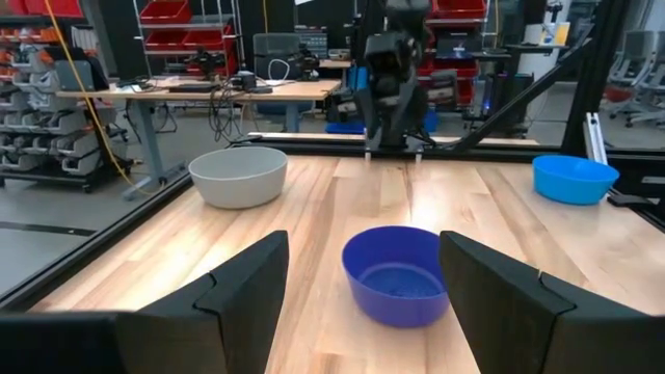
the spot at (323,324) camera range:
32.0 centimetres
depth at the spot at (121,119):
334.7 centimetres
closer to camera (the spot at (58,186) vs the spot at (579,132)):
the spot at (579,132)
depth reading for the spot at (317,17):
388.4 centimetres
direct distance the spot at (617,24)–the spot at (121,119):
384.7 centimetres
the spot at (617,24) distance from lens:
58.3 centimetres
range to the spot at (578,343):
5.3 centimetres
